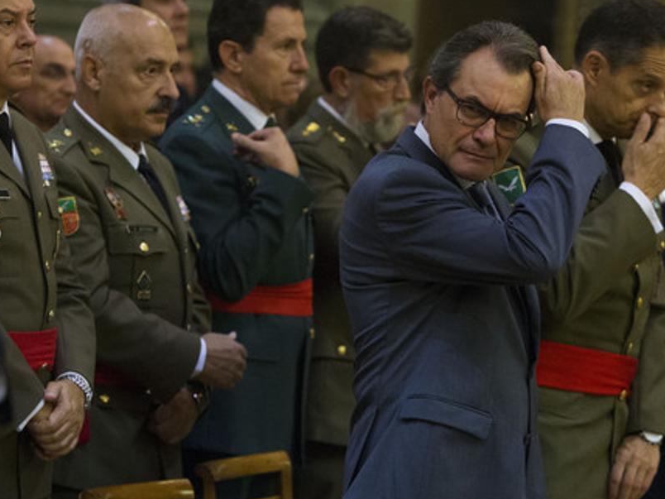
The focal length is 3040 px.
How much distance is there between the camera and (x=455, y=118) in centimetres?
518

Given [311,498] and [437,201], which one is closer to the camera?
[437,201]

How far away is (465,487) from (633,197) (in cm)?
117

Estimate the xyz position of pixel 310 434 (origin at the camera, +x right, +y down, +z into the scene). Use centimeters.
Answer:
(-6, 47, 775)

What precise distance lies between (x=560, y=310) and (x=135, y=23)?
5.31ft

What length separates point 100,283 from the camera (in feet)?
21.6

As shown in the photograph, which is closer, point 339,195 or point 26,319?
point 26,319

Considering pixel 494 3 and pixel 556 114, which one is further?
pixel 494 3

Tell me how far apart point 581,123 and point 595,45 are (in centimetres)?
113

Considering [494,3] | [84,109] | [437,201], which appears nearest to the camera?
[437,201]

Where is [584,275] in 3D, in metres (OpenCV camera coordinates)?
(0.49, 0.05, 5.89)

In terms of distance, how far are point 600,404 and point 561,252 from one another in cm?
136

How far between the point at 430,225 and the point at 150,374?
1805 mm

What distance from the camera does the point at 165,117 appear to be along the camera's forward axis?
7.07 metres

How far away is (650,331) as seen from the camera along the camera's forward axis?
661 centimetres

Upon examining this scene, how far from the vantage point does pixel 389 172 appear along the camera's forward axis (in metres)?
5.10

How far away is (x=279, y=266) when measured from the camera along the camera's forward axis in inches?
293

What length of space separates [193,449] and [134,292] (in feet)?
2.69

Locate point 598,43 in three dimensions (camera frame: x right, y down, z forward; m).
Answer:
(0.56, -0.43, 6.37)

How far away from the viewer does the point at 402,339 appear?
513 cm

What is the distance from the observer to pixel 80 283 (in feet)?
21.0

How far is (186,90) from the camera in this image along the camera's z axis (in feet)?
31.9

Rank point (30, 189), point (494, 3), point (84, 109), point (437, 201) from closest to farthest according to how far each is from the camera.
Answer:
point (437, 201) < point (30, 189) < point (84, 109) < point (494, 3)
